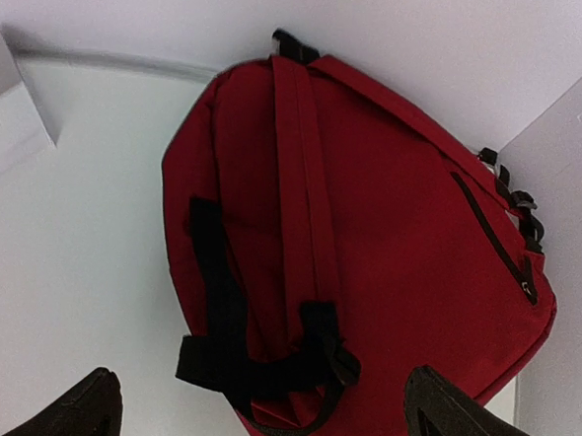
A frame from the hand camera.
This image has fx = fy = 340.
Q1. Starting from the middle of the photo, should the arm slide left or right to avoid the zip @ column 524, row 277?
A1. Left

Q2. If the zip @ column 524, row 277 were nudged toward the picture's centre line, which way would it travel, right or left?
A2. Left

